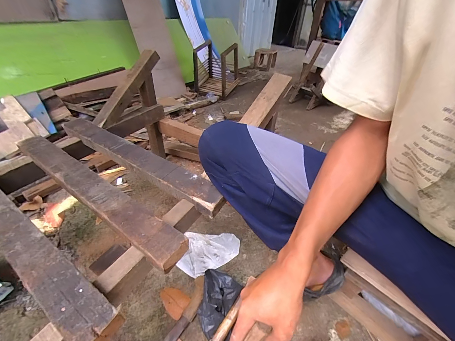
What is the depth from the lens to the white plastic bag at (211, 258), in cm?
71.3
